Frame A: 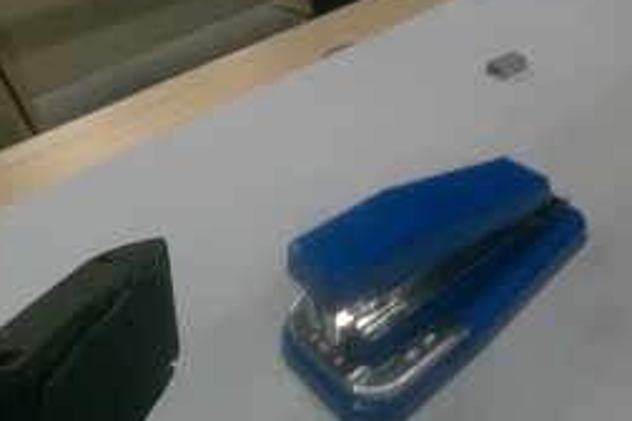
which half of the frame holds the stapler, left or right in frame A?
Right.
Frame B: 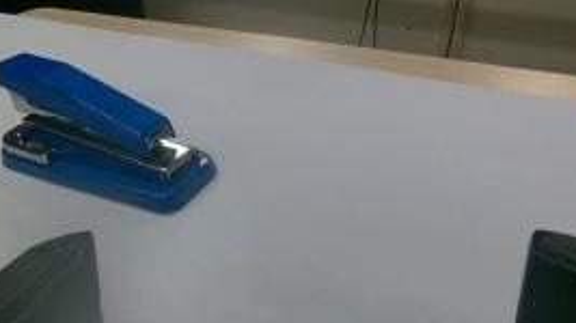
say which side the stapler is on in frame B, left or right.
Left.
